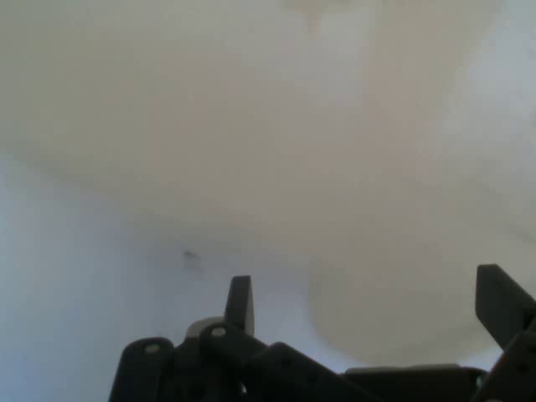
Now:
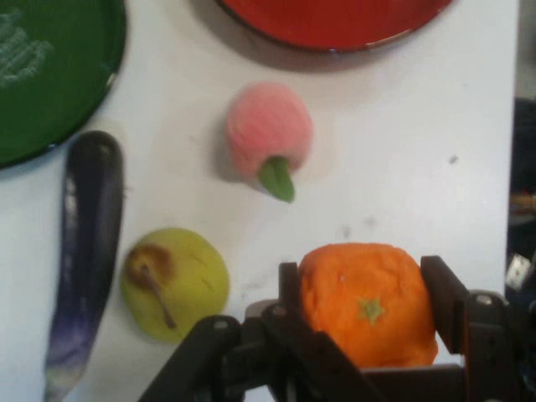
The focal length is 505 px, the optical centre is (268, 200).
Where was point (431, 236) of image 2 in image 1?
out of view
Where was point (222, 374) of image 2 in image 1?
moved
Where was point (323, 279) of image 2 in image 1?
out of view
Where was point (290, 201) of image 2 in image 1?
out of view
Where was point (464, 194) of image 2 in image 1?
out of view
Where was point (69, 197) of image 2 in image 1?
out of view
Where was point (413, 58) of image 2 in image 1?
out of view
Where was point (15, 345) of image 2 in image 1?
out of view
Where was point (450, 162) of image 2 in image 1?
out of view
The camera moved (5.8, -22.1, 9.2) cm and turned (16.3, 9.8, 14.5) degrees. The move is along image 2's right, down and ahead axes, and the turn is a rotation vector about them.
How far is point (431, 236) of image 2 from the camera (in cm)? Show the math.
Match in image 1: out of view, so can't triangulate
Depth by eye ≈ 40.1 cm
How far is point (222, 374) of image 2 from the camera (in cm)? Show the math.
Match in image 1: it moved, so can't triangulate
Depth by eye ≈ 12.4 cm
